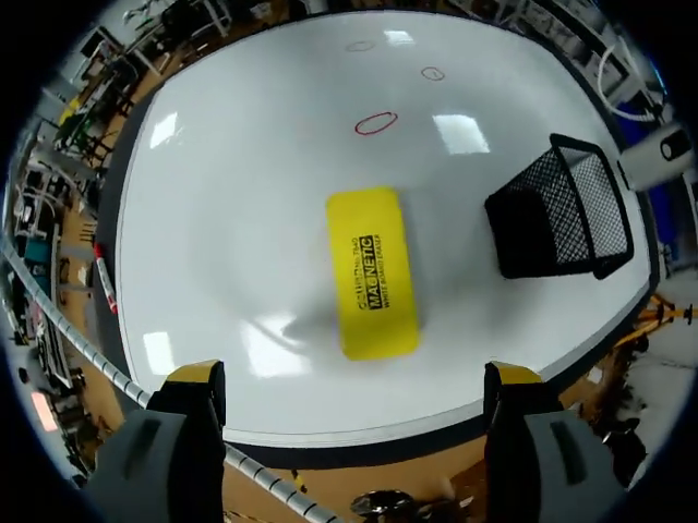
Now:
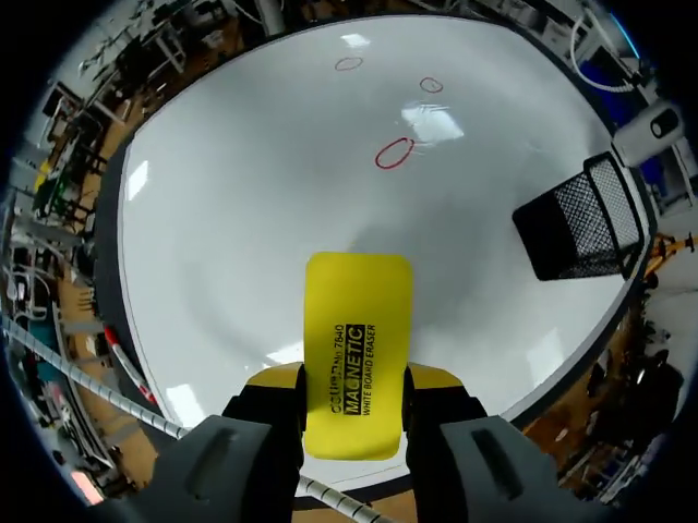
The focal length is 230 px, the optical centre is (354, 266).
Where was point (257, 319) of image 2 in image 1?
[214, 248]
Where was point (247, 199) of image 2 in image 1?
[236, 145]
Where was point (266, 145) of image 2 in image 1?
[266, 103]
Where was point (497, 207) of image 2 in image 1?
[469, 195]
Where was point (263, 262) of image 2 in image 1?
[233, 198]
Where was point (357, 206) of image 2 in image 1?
[324, 162]
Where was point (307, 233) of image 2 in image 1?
[274, 179]
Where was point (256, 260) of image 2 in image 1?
[228, 197]
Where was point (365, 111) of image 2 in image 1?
[361, 86]
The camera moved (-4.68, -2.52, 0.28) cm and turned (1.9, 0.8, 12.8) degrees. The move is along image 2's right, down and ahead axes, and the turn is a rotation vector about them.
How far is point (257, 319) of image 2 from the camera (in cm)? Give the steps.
Match in image 1: (214, 248)
Lens distortion: too large to triangulate
Depth by eye ~ 17.0 cm
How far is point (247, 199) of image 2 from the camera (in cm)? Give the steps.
Match in image 1: (236, 145)
Lens distortion: too large to triangulate
Depth by eye ~ 18.1 cm
